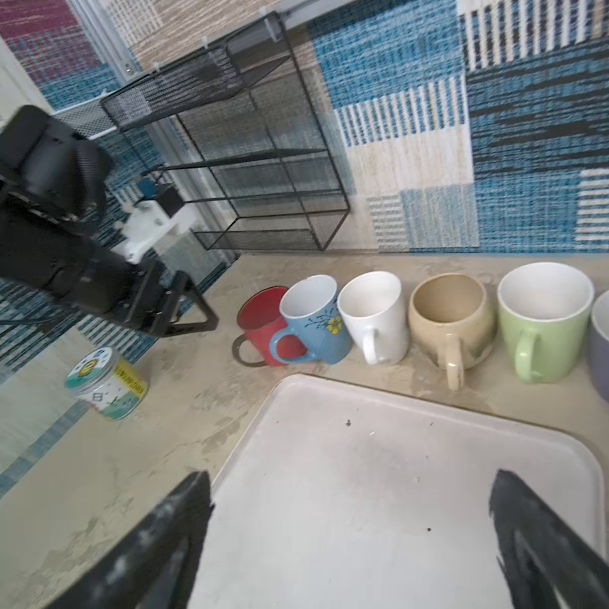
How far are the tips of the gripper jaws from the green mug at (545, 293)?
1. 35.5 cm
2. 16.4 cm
1
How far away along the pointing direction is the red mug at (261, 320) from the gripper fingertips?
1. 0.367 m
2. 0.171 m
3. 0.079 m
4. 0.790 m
1
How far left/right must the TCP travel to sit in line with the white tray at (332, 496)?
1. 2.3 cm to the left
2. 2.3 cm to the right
1
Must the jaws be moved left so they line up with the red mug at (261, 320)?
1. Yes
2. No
1
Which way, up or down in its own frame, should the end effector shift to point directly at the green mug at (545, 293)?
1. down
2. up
1
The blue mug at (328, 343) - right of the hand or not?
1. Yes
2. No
2
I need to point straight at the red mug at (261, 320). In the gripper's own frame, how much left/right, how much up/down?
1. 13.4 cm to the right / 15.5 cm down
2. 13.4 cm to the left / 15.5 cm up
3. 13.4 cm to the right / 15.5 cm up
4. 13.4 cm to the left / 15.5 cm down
4
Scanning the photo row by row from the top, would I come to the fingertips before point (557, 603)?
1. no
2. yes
2
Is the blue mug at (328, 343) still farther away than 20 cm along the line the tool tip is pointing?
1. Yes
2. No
1
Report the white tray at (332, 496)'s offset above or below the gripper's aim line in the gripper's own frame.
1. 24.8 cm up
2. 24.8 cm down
2
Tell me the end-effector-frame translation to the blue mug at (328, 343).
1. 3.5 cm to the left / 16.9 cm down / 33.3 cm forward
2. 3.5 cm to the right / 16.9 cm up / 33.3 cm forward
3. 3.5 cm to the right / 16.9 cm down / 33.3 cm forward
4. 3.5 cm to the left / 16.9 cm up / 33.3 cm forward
1
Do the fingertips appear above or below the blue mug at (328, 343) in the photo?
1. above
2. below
2
